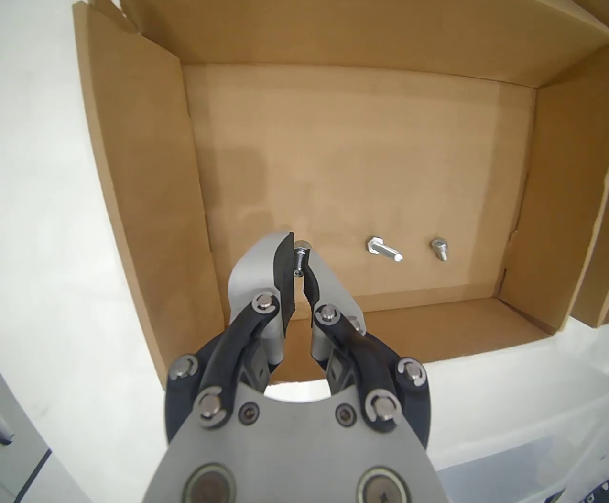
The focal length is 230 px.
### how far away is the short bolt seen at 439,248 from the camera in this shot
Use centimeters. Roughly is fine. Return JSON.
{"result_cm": 21}

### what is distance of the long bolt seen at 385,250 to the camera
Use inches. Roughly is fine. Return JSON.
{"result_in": 7}

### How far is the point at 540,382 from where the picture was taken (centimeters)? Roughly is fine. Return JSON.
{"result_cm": 32}

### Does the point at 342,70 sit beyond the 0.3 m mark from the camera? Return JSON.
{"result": false}

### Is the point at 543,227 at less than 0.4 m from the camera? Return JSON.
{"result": true}

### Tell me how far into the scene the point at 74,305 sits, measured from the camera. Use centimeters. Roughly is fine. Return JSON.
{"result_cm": 18}

